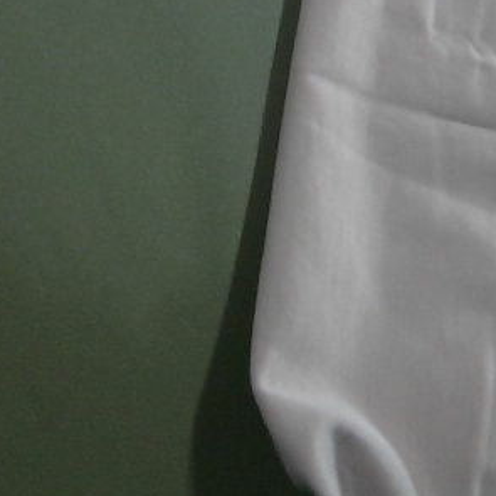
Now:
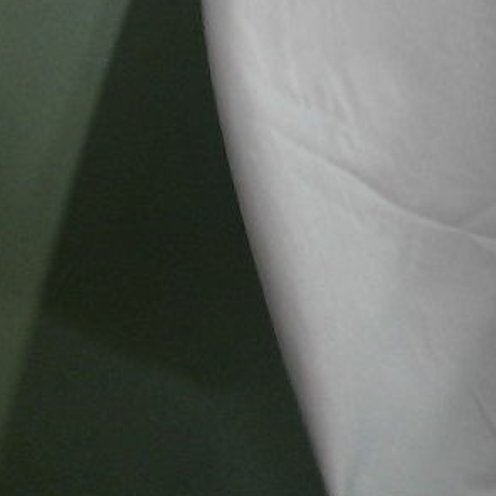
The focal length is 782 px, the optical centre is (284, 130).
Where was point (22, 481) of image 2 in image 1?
out of view
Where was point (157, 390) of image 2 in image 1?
out of view
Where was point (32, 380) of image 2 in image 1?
out of view
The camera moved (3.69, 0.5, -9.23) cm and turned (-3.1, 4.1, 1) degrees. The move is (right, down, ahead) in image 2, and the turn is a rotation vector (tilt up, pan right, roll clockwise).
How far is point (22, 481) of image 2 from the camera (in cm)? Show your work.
In image 1: out of view, so can't triangulate
Estimated depth ≈ 24.7 cm
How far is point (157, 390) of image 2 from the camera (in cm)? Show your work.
In image 1: out of view, so can't triangulate
Estimated depth ≈ 26.2 cm
